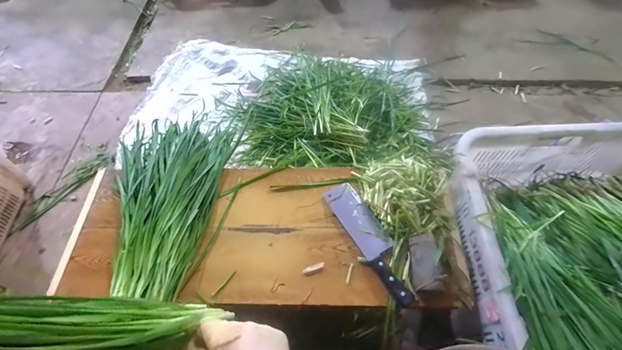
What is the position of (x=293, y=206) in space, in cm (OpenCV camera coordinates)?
(-3.8, 7.0, 68.9)

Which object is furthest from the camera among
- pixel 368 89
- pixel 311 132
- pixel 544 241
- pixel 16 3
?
pixel 16 3

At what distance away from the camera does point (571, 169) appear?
0.78 metres

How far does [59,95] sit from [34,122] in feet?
0.50

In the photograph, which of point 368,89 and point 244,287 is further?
point 368,89

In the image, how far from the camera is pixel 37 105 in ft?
4.22

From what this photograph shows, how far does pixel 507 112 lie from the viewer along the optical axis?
120.5cm

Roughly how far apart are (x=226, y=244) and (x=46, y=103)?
120.1cm

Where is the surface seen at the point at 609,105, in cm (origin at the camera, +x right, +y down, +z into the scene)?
(117.5, -27.5, 122.2)

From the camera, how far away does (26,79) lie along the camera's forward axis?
1399 mm

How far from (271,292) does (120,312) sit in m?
0.36

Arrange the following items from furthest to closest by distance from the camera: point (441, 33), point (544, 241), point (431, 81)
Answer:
point (441, 33) > point (431, 81) > point (544, 241)

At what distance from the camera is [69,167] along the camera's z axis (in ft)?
3.59

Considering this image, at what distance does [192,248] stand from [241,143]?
54.1 centimetres

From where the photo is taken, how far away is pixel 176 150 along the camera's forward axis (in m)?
0.75

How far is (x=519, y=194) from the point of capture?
683 millimetres

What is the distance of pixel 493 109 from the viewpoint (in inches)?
47.83

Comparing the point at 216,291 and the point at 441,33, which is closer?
the point at 216,291

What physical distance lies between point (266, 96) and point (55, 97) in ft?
2.99

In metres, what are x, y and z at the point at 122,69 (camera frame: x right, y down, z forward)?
(-0.858, -0.482, 1.414)

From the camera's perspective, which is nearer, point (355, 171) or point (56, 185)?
point (355, 171)

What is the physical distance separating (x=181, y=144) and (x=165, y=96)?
59.5cm

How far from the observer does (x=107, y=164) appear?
1.07 m
